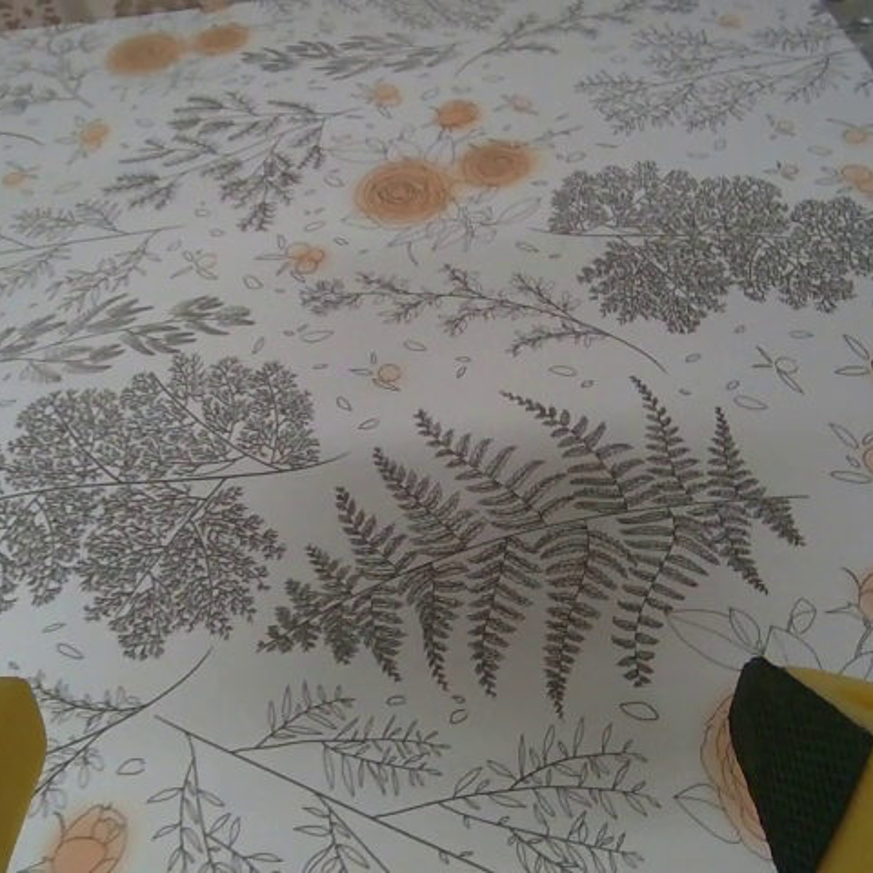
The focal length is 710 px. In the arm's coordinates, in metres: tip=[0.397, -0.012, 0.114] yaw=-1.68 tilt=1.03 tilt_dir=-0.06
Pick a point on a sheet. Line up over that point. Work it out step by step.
Sheet: pixel (370, 395)
Spot straight below the gripper: (426, 801)
Error right in the image ≈ -0.013 m
Error up in the image ≈ 0.124 m
Image right, in the arm's axes = (cos(yaw), sin(yaw)) = (cos(-1.68), sin(-1.68)) = (-0.109, -0.994)
Image up, in the arm's axes = (-sin(yaw), cos(yaw)) = (0.994, -0.109)
Move = error right × image right + error up × image up = -0.013 × (-0.109, -0.994) + 0.124 × (0.994, -0.109) = (0.125, -0.001) m
New position = tip + move = (0.397, -0.012) + (0.125, -0.001) = (0.522, -0.013) m
Distance to move = √(0.125² + (-0.001)²) = 0.125 m
Already lined up (within 0.02 m)? 0.125 ≥ 0.02, so no
